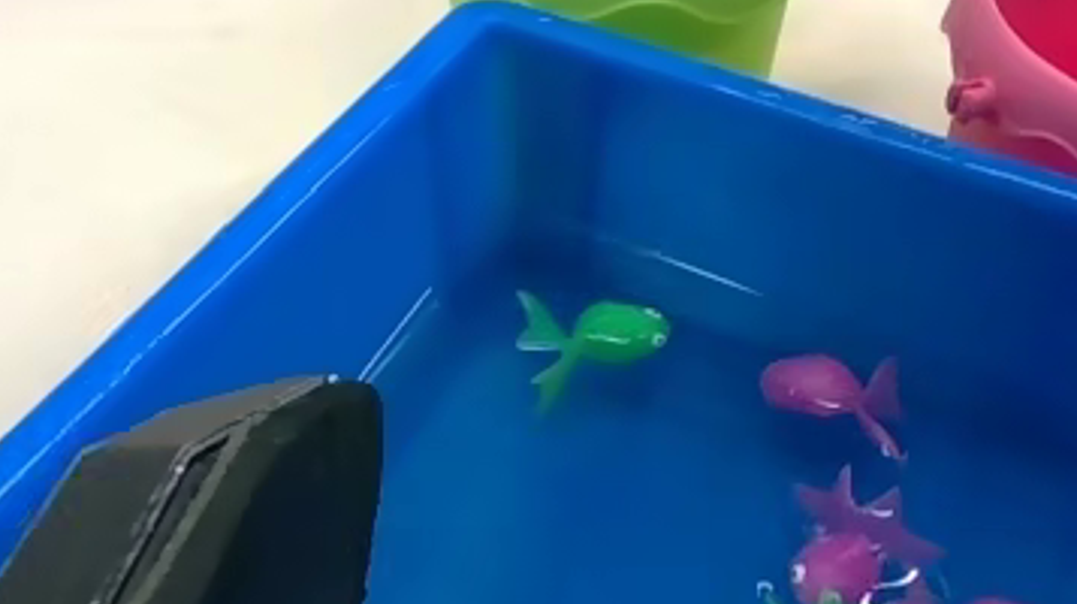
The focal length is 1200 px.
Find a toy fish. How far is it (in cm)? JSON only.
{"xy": [819, 388], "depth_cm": 28.2}
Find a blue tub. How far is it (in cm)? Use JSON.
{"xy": [544, 155], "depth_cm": 29.5}
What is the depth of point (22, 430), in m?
0.186
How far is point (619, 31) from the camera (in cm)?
29.0
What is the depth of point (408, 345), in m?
0.288
